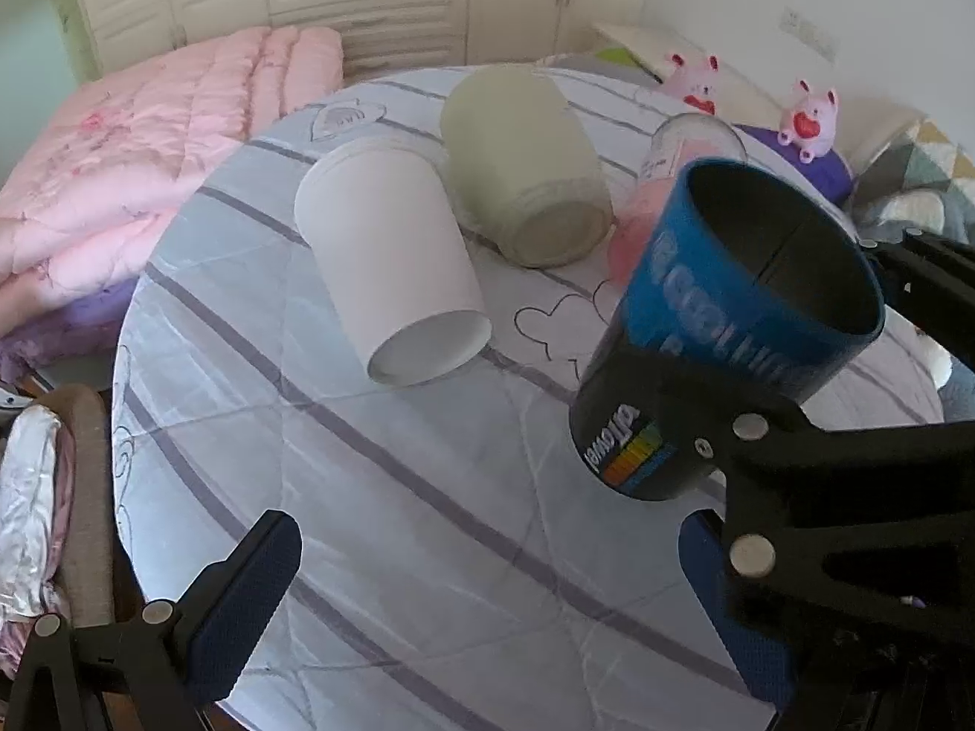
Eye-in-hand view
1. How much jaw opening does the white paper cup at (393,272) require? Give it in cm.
5.9 cm.
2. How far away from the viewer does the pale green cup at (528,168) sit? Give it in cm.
19.2 cm.
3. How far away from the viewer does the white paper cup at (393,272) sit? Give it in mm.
160 mm.
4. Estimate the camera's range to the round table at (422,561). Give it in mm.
153 mm.
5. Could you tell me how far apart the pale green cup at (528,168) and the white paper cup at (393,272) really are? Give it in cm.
8.4 cm.
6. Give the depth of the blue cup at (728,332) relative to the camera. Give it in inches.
3.5 in.
